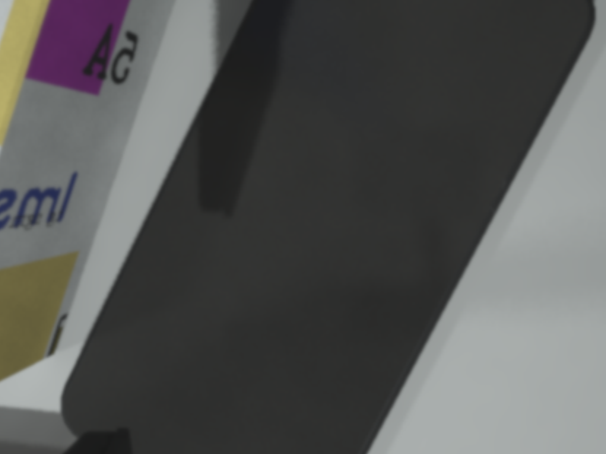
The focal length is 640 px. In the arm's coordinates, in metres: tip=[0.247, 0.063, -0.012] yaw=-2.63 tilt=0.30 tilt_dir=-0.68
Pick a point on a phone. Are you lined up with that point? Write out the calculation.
Phone: pixel (326, 205)
Spot straight below the gripper: (408, 372)
Gap right in the picture ~ -0.018 m
Gap up in the picture ~ 0.040 m
Picture right, in the arm's axes = (cos(yaw), sin(yaw)) = (cos(-2.63), sin(-2.63)) = (-0.872, -0.490)
Picture up, in the arm's axes = (-sin(yaw), cos(yaw)) = (0.490, -0.872)
Move = gap right * picture right + gap up * picture up = -0.018 * (-0.872, -0.490) + 0.040 * (0.490, -0.872) = (0.035, -0.026) m
Goal = tip + move = (0.247, 0.063) + (0.035, -0.026) = (0.282, 0.037) m
Distance to move = sqrt(0.035**2 + (-0.026)**2) = 0.044 m
Lined up (within 0.02 m)? 0.044 >= 0.02, so no
